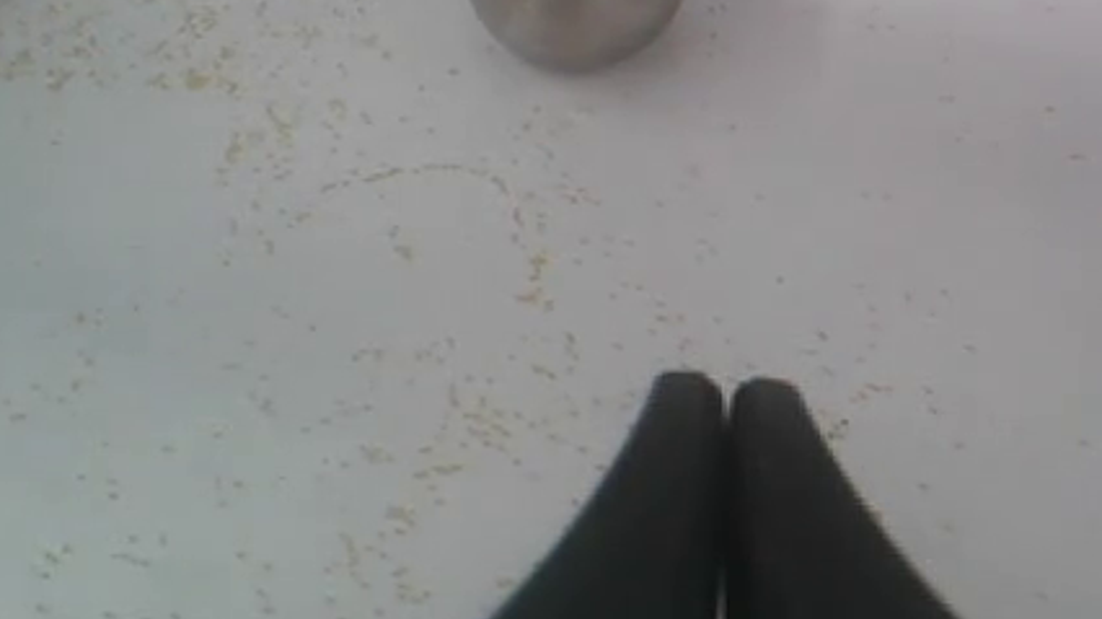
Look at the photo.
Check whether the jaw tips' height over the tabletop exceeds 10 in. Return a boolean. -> false
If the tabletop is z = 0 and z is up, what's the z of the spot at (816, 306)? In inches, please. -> 0.0 in
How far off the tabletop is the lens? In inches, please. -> 12.2 in
